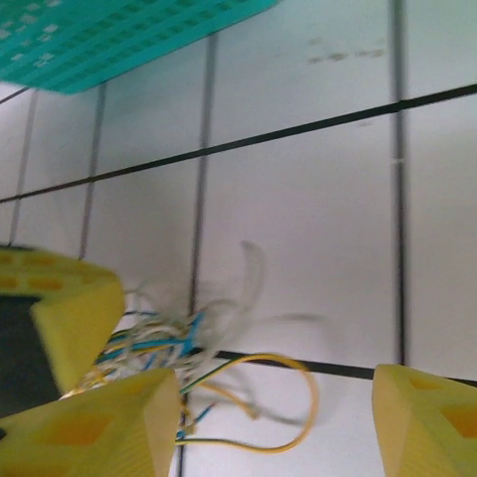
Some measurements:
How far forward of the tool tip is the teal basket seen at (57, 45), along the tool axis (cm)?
Approximately 16.3 cm

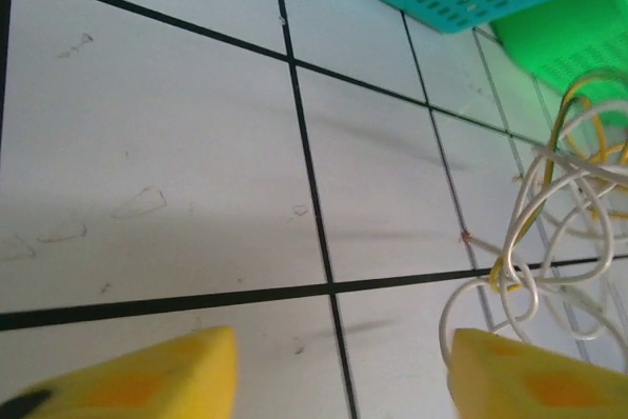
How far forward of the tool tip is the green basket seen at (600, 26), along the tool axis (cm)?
Approximately 26.6 cm

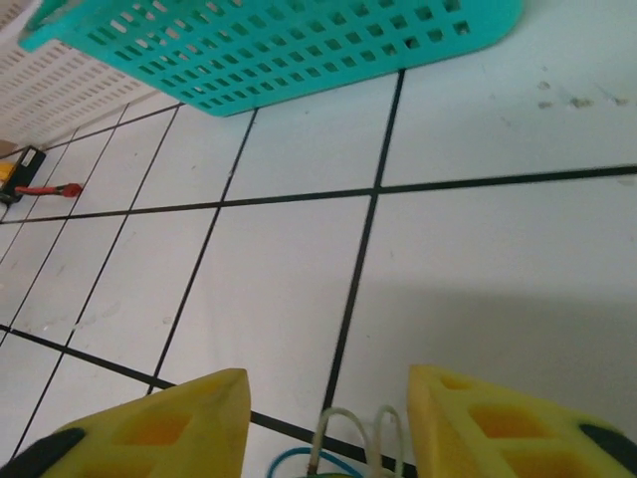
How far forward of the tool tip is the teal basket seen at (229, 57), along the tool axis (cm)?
Approximately 14.7 cm

